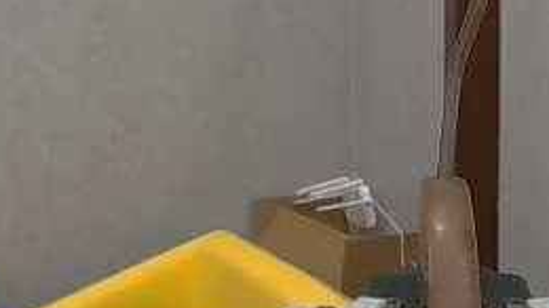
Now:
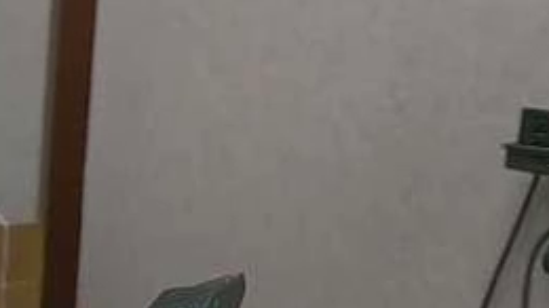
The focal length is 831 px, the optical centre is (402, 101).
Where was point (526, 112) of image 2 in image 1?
out of view
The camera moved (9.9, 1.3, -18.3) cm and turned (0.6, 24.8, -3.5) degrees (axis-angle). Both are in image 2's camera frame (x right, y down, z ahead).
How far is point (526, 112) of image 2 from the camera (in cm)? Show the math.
Same point in image 1: out of view, so can't triangulate
Depth by eye ≈ 128.6 cm
